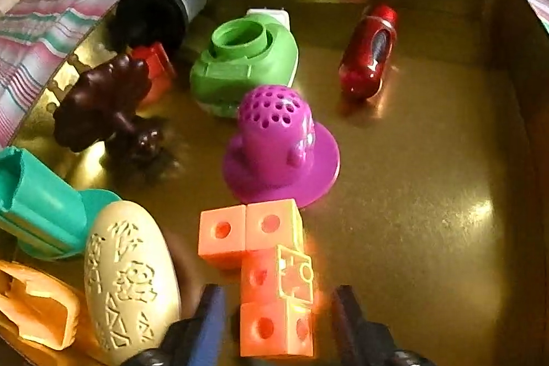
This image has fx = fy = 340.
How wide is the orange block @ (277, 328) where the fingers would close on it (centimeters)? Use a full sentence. To grasp the orange block @ (277, 328), the gripper must open about 2.6 cm.
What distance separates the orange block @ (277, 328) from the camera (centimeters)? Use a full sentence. From the lens, the orange block @ (277, 328) is about 11.0 cm away.
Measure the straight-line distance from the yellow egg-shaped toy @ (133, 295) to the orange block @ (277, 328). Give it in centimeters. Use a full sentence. Taking depth into account, the yellow egg-shaped toy @ (133, 295) and the orange block @ (277, 328) are 5.5 cm apart.
